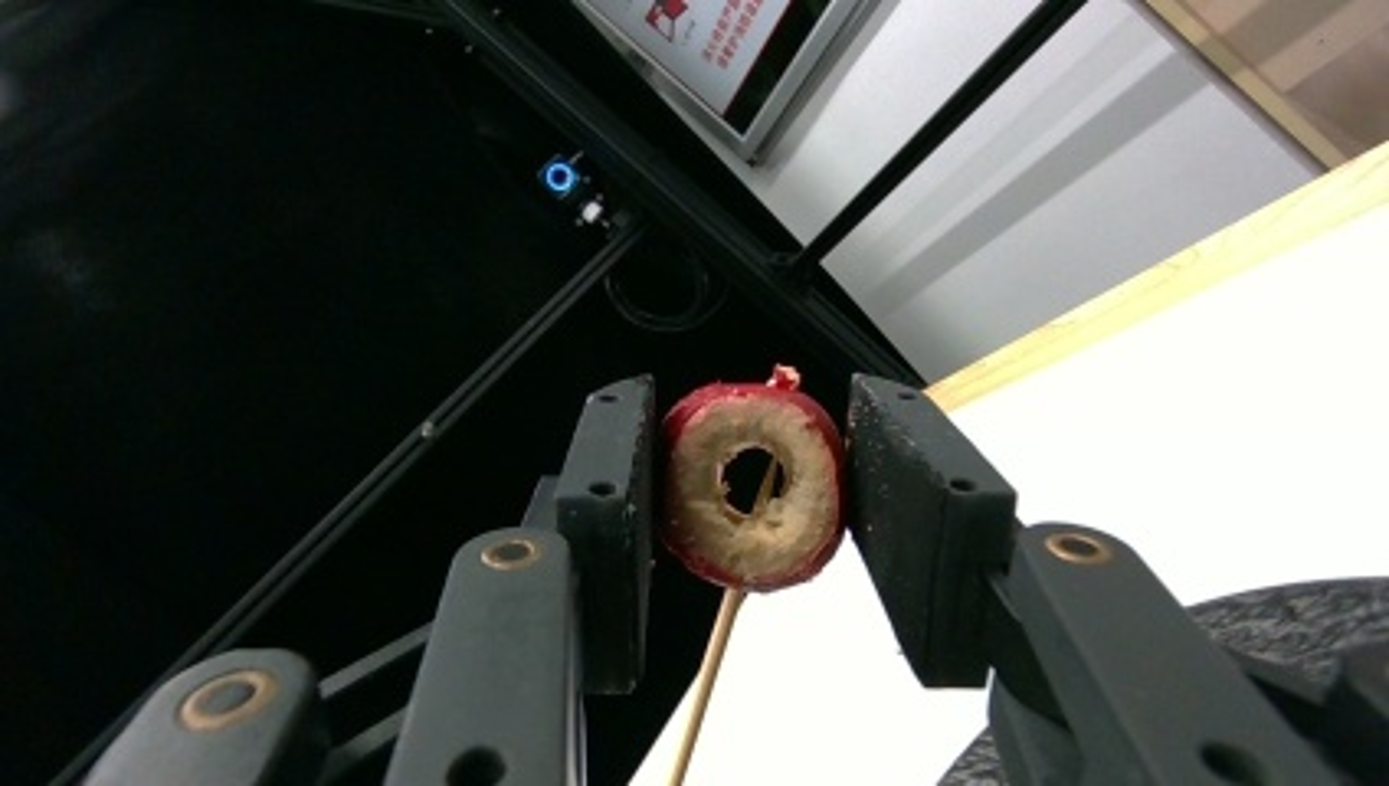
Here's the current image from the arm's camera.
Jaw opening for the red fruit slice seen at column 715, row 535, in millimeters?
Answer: 21 mm
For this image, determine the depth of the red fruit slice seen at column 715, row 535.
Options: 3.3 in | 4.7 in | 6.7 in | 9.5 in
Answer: 3.3 in
